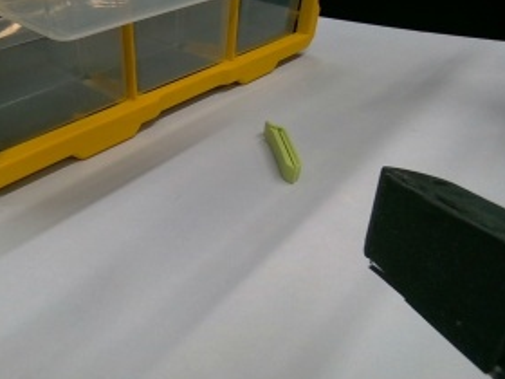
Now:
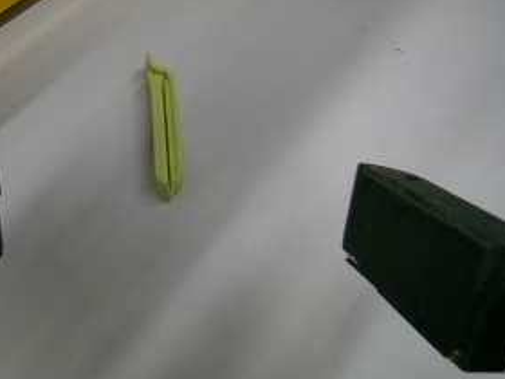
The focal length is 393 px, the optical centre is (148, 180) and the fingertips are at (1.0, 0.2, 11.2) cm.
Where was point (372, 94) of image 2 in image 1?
[403, 147]
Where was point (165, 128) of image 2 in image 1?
[285, 147]
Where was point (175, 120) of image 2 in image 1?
[291, 144]
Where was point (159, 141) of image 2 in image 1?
[283, 152]
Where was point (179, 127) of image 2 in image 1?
[294, 147]
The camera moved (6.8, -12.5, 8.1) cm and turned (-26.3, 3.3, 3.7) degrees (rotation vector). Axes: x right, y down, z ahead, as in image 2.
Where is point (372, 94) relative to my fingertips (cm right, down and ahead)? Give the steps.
Match in image 1: (403, 147)
Lens distortion: small
Without the rotation = (403, 147) rotated by (26.3, -3.3, -3.7) degrees = (402, -71)
Parallax in y = -71 - 94 = -165 px
Pixels from centre = -71 - 180 = -251 px
Depth = (focal length * move down - pixels from centre * move ahead) / parallax = (393 * (-12.5) - (-251) * 8.1) / (-165) = (-4912.5 - (-2033.1)) / (-165) = -2879.4 / (-165) = 17.5 cm
Right of the camera = (x - centre x) * depth / focal length = (372 - 148) * 17.5 / 393 = 10.0 cm
Down from the camera = (y - centre y) * depth / focal length = (94 - 180) * 17.5 / 393 = -3.8 cm
From the fingertips = (right, down, depth) - fingertips = (10.0, -3.8, 17.5) - (1.0, 0.2, 11.2) = (9.0, -4.0, 6.3) cm
Would closing now pinch that exact spot? no
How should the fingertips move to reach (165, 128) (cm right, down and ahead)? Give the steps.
Match in image 1: (285, 147)
Lens distortion: small
Without the rotation = (285, 147) rotated by (26.3, -3.3, -3.7) degrees = (271, -64)
Parallax in y = -64 - 128 = -192 px
Pixels from centre = -64 - 180 = -244 px
Depth = (focal length * move down - pixels from centre * move ahead) / parallax = (393 * (-12.5) - (-244) * 8.1) / (-192) = (-4912.5 - (-1976.4)) / (-192) = -2936.1 / (-192) = 15.3 cm
Right of the camera = (x - centre x) * depth / focal length = (165 - 148) * 15.3 / 393 = 0.7 cm
Down from the camera = (y - centre y) * depth / focal length = (128 - 180) * 15.3 / 393 = -2.0 cm
From the fingertips = (right, down, depth) - fingertips = (0.7, -2.0, 15.3) - (1.0, 0.2, 11.2) = (-0.3, -2.2, 4.1) cm
Would closing now pinch that exact spot? no
